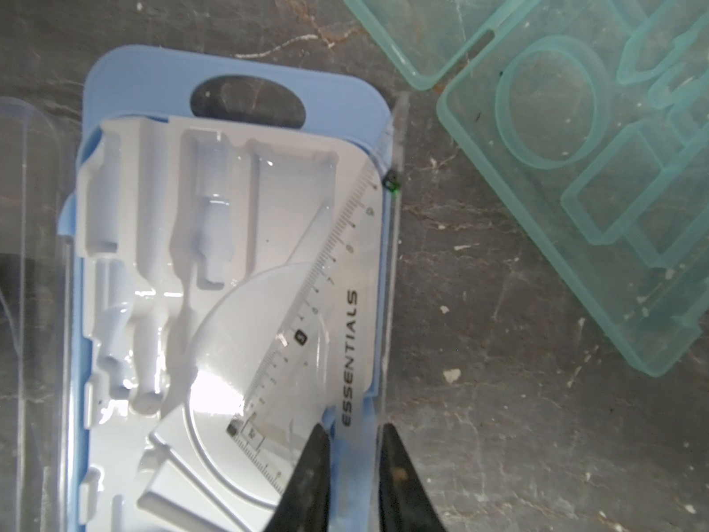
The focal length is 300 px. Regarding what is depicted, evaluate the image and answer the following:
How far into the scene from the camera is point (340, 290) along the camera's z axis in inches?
4.01

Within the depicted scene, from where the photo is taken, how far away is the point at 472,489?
134mm

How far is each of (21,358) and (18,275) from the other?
2.9 cm

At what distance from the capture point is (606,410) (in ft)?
0.456

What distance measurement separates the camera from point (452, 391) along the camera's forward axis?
0.131m

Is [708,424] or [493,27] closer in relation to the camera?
[493,27]

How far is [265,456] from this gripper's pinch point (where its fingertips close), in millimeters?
38

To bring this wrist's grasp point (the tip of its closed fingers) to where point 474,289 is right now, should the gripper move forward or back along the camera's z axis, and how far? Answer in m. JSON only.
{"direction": "forward", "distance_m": 0.034}

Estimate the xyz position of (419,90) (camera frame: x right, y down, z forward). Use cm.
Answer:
(2.6, -6.7, 12.1)

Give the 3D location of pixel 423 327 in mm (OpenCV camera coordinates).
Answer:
(30, 25, 128)

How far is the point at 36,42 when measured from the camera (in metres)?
0.107

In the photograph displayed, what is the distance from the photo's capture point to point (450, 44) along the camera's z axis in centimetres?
12.1

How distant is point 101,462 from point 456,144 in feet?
0.568

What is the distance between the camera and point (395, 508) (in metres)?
0.068

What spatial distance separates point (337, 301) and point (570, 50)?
14.0 centimetres

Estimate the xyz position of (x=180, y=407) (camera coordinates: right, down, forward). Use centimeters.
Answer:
(-6.0, 4.6, 10.4)

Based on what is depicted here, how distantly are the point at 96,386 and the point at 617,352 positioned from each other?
21.4cm

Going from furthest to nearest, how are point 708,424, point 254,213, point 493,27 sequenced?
point 708,424 > point 493,27 > point 254,213

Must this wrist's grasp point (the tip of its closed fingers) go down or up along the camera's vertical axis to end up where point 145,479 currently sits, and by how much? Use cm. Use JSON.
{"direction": "down", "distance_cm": 1.9}

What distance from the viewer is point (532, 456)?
13.7 centimetres

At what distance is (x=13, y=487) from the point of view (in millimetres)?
116

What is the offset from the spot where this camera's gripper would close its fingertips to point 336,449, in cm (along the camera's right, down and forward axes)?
(-0.8, 0.8, 0.8)

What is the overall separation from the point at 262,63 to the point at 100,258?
0.279ft

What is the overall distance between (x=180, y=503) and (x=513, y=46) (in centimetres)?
21.0

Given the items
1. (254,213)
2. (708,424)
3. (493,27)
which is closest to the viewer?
(254,213)

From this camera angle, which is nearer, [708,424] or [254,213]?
[254,213]
